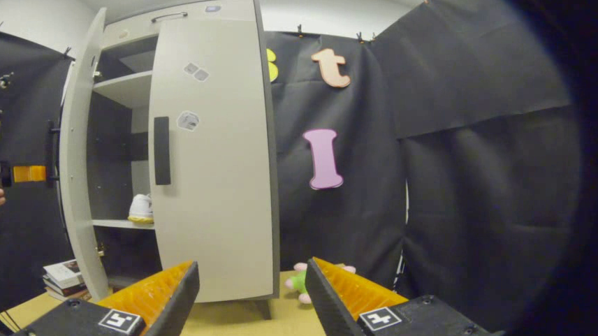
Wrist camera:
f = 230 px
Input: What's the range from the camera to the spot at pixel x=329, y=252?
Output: 104.5 centimetres.
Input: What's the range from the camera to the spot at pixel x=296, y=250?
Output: 101.4 centimetres.
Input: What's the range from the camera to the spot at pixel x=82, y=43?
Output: 28.6 centimetres.
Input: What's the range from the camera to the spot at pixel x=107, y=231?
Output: 43.9 centimetres.
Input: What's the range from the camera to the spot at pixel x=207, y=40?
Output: 43.3 centimetres.
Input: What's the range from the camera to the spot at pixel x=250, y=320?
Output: 46.5 centimetres.
